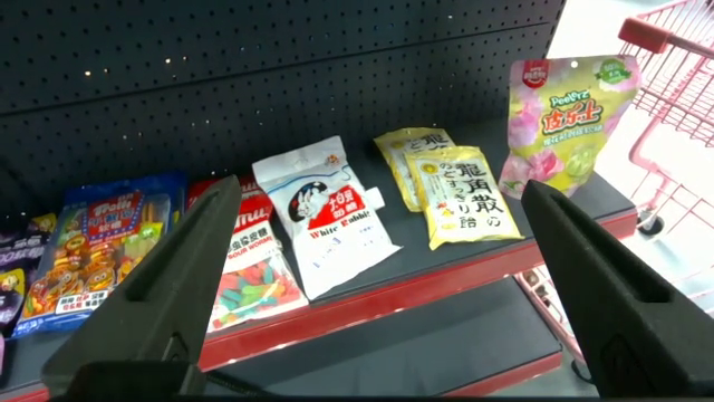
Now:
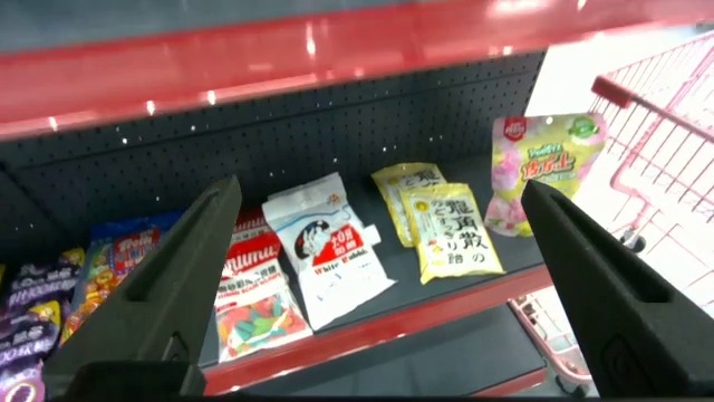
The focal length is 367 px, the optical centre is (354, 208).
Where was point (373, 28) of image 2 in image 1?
out of view
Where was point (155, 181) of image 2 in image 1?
[135, 139]
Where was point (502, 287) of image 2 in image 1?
[520, 254]
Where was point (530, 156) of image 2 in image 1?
[552, 106]
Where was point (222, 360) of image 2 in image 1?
[208, 331]
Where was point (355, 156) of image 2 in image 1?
[356, 118]
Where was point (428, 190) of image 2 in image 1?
[436, 153]
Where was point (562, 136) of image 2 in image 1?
[589, 82]
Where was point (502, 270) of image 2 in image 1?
[520, 235]
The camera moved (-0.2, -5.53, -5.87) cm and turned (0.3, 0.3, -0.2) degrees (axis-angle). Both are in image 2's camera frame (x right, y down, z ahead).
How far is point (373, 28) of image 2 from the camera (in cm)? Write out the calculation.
Same point in image 1: out of view, so can't triangulate
Depth ≈ 22.4 cm
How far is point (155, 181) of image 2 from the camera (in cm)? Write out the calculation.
Same point in image 1: (135, 139)
Lens distortion: small
With the camera's turn undone = (135, 139) rotated by (-0.3, -0.3, 0.2) degrees = (133, 140)
Parallax in y = 140 - 181 = -41 px
Pixels from centre = 140 - 208 = -68 px
Depth = (focal length × move down - pixels from centre × move ahead) / parallax = (367 × (-5.53) - (-68) × (-5.87)) / (-41) = (-2029.51 - 399.16) / (-41) = -2428.67 / (-41) = 59.2 cm
